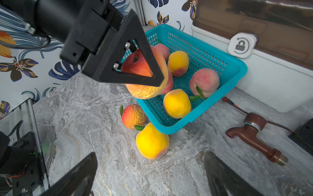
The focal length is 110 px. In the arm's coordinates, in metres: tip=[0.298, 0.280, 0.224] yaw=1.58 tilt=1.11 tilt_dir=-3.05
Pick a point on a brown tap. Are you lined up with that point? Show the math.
Brown tap: pixel (254, 135)
Where the gripper would land if lowered vertically: (166, 174)
Gap right in the picture ≈ 0.209 m
Gap up in the picture ≈ 0.069 m
Picture right, in the arm's axes = (cos(yaw), sin(yaw)) = (cos(1.58), sin(1.58)) = (-0.009, 1.000)
Picture up, in the arm's axes = (-sin(yaw), cos(yaw)) = (-1.000, -0.009)
Move = gap right * picture right + gap up * picture up = 0.209 * (-0.009, 1.000) + 0.069 * (-1.000, -0.009) = (-0.071, 0.208) m
Goal = tip + move = (0.298, 0.280) + (-0.071, 0.208) = (0.227, 0.488) m
Length of the move = sqrt((-0.071)^2 + 0.208^2) = 0.220 m
Lined up (within 0.02 m)? 0.220 >= 0.02, so no
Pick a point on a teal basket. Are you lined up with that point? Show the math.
Teal basket: pixel (211, 56)
Where the gripper would land if lowered vertically: (166, 174)
Gap right in the picture ≈ 0.156 m
Gap up in the picture ≈ 0.263 m
Picture right, in the arm's axes = (cos(yaw), sin(yaw)) = (cos(1.58), sin(1.58)) = (-0.009, 1.000)
Picture up, in the arm's axes = (-sin(yaw), cos(yaw)) = (-1.000, -0.009)
Move = gap right * picture right + gap up * picture up = 0.156 * (-0.009, 1.000) + 0.263 * (-1.000, -0.009) = (-0.264, 0.154) m
Goal = tip + move = (0.298, 0.280) + (-0.264, 0.154) = (0.034, 0.434) m
Length of the move = sqrt((-0.264)^2 + 0.154^2) = 0.306 m
Lined up (within 0.02 m)? 0.306 >= 0.02, so no
